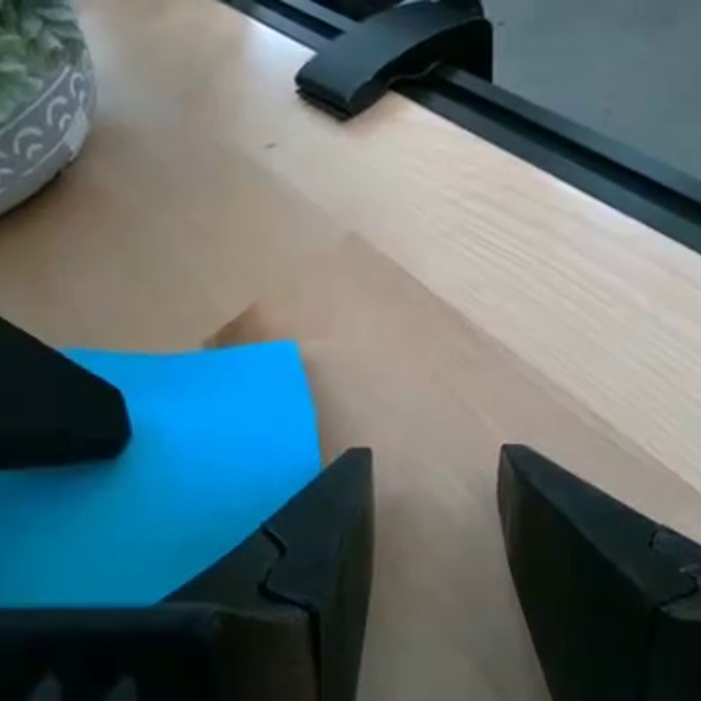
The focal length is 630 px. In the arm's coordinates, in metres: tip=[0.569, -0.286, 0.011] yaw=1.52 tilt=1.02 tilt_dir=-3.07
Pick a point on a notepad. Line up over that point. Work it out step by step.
Notepad: pixel (90, 534)
Spot straight below the gripper: (430, 469)
Error right in the picture ≈ -0.053 m
Error up in the picture ≈ -0.013 m
Picture right, in the arm's axes = (cos(yaw), sin(yaw)) = (cos(1.52), sin(1.52)) = (0.051, 0.999)
Picture up, in the arm's axes = (-sin(yaw), cos(yaw)) = (-0.999, 0.051)
Move = error right × picture right + error up × picture up = -0.053 × (0.051, 0.999) + (-0.013) × (-0.999, 0.051) = (0.010, -0.054) m
Goal = tip + move = (0.569, -0.286) + (0.010, -0.054) = (0.579, -0.340) m
Distance to move = √(0.010² + (-0.054)²) = 0.055 m
Already lined up (within 0.02 m)? 0.055 ≥ 0.02, so no
